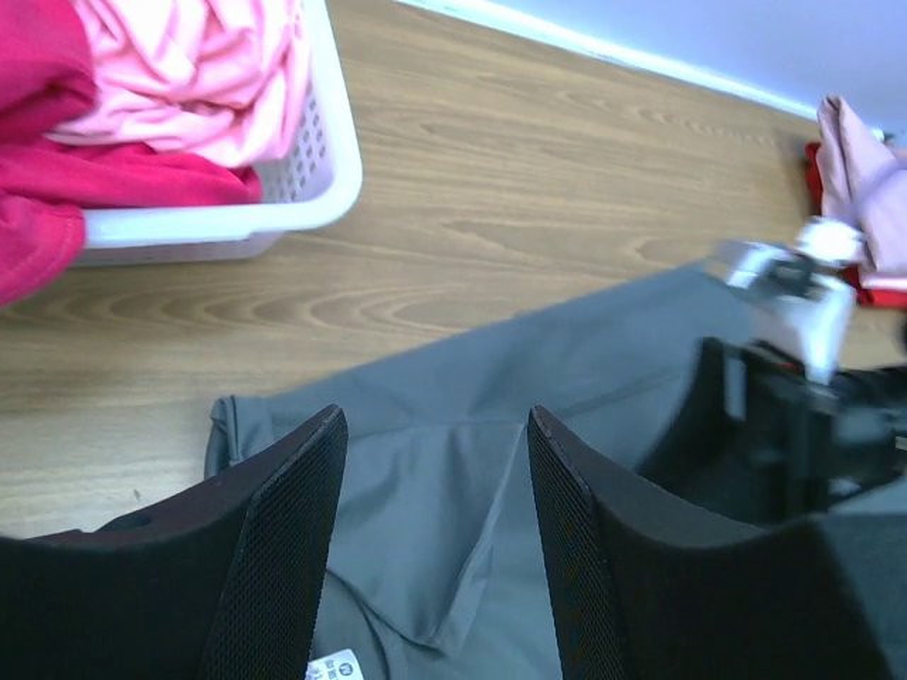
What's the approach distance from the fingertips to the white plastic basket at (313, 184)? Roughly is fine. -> 18cm.
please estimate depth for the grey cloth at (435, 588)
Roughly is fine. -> 32cm.
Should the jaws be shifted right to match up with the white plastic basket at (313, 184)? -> No.
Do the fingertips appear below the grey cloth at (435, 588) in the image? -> No.
